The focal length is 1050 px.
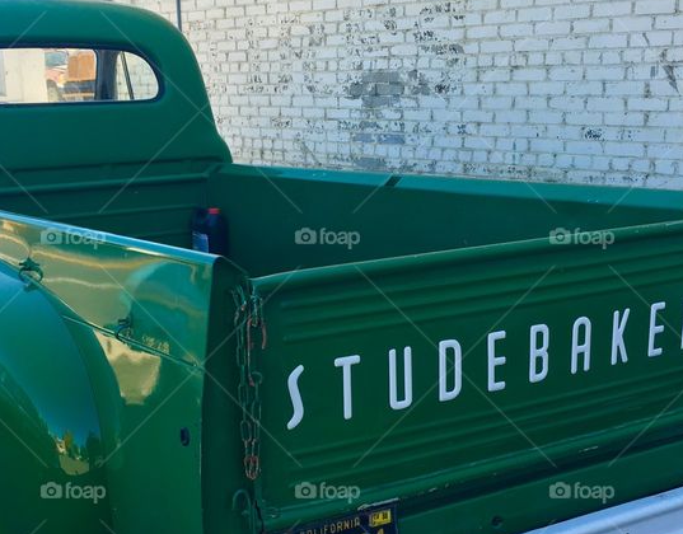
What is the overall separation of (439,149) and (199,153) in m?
2.60

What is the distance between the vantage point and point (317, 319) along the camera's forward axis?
7.79 ft

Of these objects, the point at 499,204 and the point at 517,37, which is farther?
the point at 517,37

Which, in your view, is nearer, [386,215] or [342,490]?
[342,490]

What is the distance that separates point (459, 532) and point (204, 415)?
83cm

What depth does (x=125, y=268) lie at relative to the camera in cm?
245

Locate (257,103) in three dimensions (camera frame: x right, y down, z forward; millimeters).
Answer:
(-696, -1345, 8727)

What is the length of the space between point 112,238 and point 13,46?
2.42 metres

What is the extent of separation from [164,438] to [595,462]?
129cm

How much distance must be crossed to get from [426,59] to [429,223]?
359cm

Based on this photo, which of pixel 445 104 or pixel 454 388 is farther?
pixel 445 104

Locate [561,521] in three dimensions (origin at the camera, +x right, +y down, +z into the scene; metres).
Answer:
(0.59, 0.69, 2.81)

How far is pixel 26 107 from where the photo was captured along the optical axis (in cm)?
460

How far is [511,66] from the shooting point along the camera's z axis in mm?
6654

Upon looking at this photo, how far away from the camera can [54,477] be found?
2.52 metres

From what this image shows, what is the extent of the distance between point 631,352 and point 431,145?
438cm

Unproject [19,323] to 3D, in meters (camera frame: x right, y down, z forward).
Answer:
(-0.84, 0.15, 2.69)

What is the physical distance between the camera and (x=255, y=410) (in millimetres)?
2280

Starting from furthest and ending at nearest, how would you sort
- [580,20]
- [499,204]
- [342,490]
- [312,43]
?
[312,43] > [580,20] > [499,204] > [342,490]

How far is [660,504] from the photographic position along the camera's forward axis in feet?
9.22

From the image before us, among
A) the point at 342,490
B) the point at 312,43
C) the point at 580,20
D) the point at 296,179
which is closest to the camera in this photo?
the point at 342,490

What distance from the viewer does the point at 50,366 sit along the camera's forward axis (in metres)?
2.59

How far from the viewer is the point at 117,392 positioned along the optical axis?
249cm
